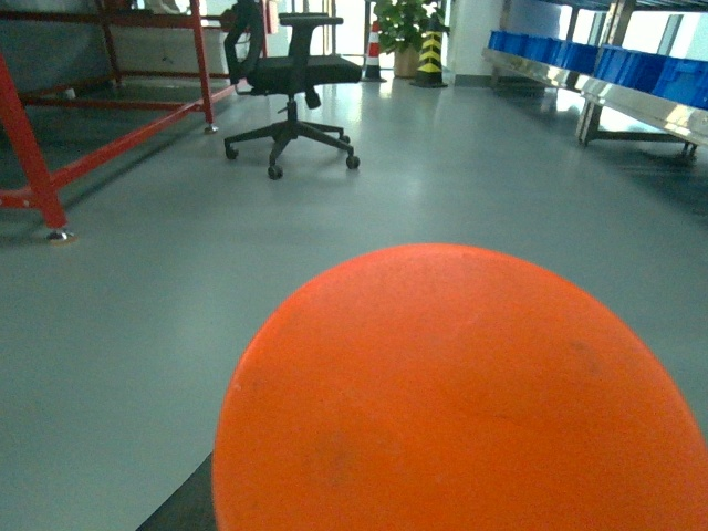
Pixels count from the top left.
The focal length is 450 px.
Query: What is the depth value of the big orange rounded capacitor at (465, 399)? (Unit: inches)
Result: 3.1
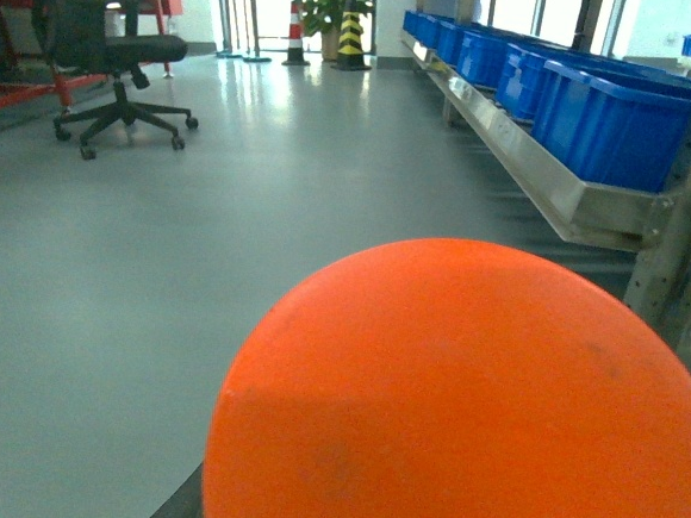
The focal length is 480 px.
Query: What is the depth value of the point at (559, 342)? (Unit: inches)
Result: 3.0
